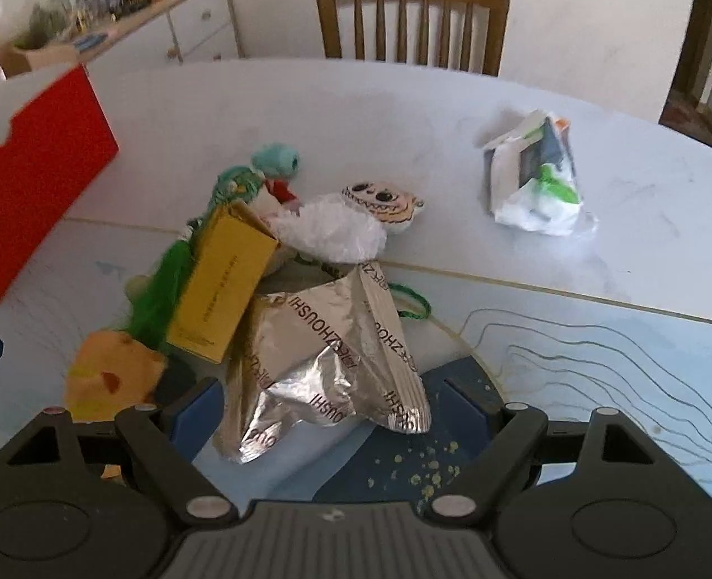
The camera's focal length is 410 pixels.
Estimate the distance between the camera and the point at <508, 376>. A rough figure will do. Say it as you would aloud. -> two hundred eleven millimetres
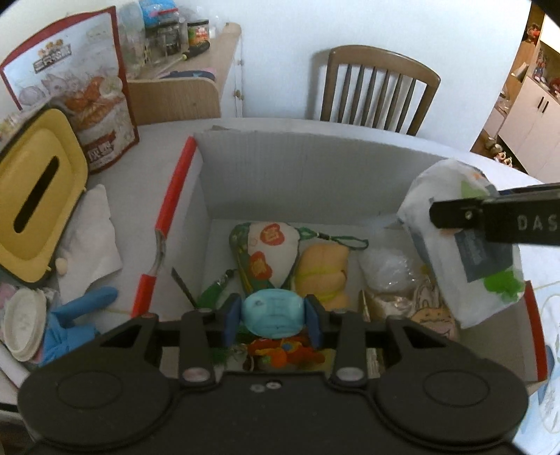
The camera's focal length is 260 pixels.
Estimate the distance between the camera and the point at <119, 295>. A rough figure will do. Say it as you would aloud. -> two hundred two millimetres
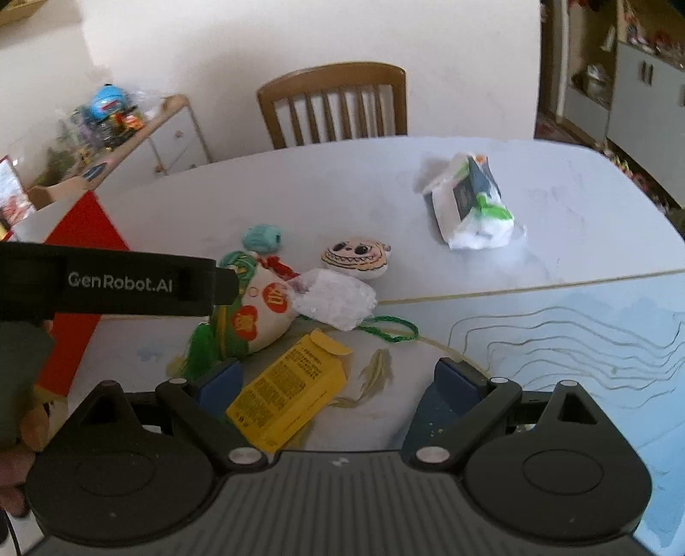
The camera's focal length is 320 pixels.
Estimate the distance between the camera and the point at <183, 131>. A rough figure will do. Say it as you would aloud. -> nine hundred eighteen millimetres
